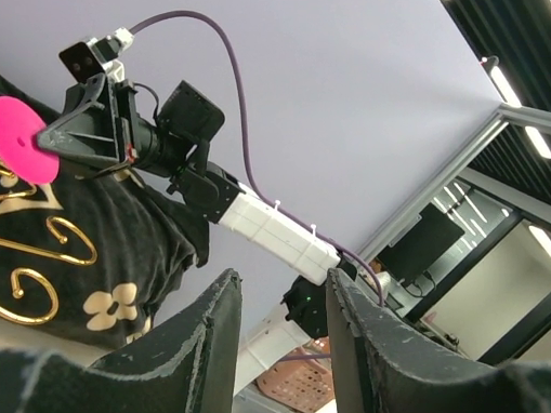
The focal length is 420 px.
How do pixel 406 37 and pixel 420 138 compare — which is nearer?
pixel 406 37

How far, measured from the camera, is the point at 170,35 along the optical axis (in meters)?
0.73

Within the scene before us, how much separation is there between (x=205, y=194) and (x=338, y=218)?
50.0 cm

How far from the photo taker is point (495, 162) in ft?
15.13

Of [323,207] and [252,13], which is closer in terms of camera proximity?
[252,13]

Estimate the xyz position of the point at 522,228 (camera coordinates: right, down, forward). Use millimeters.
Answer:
(2584, 232, 4351)

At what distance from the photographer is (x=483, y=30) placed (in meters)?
2.96

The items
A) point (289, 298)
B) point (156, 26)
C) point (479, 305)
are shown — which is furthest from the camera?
point (479, 305)

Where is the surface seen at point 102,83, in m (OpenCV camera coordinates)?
(-0.177, -0.125, 0.437)

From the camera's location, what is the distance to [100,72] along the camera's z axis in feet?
1.46

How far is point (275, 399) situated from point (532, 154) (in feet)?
12.35

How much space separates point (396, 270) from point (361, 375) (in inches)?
42.40

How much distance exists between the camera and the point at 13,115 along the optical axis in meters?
0.35

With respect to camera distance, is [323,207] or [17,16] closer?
[17,16]

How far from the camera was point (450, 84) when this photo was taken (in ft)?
2.97

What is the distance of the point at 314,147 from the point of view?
0.88 meters

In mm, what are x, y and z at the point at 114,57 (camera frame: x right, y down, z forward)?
(-180, -166, 479)

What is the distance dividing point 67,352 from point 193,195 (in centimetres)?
42.4

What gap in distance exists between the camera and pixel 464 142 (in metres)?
0.97

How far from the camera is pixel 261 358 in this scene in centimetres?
63.5

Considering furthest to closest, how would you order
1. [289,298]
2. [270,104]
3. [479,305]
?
[479,305], [270,104], [289,298]

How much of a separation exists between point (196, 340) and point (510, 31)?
128.95 inches

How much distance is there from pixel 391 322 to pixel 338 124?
0.81m
